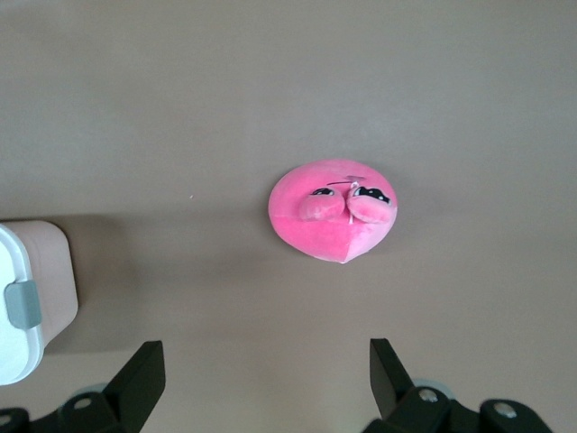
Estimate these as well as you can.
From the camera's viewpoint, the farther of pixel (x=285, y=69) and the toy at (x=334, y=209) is pixel (x=285, y=69).
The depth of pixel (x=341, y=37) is 21.8 inches.
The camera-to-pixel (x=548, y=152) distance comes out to 22.9 inches.
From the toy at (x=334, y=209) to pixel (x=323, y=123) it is 8.8 inches.
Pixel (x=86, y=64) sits 22.1 inches from the camera.
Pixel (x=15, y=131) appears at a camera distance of 22.8 inches.
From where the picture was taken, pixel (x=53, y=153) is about 23.0 inches away.
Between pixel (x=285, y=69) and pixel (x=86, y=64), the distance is 12.8 inches.
